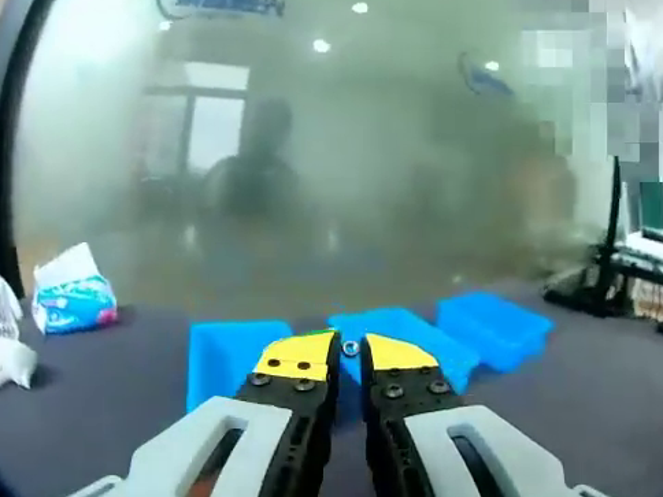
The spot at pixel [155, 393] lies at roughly 0.243 m from the camera.
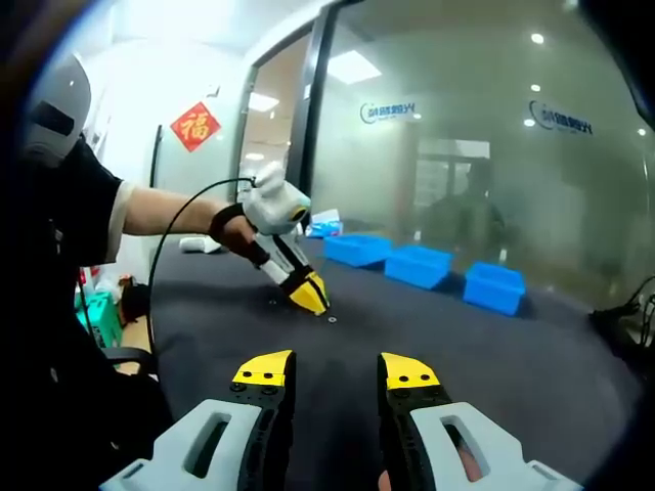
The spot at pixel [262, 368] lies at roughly 0.082 m from the camera.
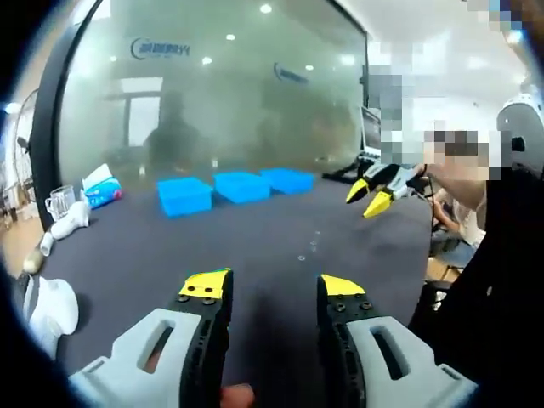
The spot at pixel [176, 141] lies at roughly 0.541 m from the camera.
